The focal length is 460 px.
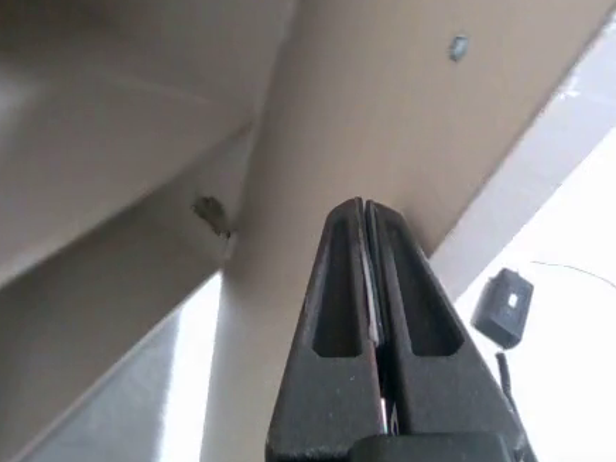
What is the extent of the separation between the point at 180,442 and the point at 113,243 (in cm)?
30.5

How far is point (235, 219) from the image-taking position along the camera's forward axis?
0.640 metres

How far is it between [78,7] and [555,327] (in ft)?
3.373

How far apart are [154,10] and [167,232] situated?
0.329 m

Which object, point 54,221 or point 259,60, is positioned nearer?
point 54,221

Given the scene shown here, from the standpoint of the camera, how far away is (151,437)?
2.118 ft

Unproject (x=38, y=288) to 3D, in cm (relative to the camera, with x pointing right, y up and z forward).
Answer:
(-34.8, -7.5, 60.8)

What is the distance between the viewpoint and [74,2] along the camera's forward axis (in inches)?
22.05

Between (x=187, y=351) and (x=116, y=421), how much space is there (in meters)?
0.144

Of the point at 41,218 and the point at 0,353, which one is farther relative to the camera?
the point at 0,353

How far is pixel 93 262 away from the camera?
25.99 inches

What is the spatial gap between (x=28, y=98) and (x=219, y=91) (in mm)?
189

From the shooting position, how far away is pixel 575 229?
119.3 centimetres

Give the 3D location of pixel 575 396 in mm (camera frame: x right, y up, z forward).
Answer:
(531, -327, 869)

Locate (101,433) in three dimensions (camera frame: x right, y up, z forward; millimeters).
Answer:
(-279, -273, 625)

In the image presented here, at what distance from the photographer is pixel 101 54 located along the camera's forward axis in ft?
1.726

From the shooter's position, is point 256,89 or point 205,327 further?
point 205,327

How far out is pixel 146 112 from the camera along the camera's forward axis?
48.7 cm

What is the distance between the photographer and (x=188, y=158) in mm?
455

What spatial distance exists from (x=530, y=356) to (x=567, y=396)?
0.321 feet

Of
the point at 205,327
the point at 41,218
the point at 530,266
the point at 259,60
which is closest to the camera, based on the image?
the point at 41,218

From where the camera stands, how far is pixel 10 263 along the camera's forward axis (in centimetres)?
32.5

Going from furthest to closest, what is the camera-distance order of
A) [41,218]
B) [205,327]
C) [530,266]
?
[530,266] → [205,327] → [41,218]
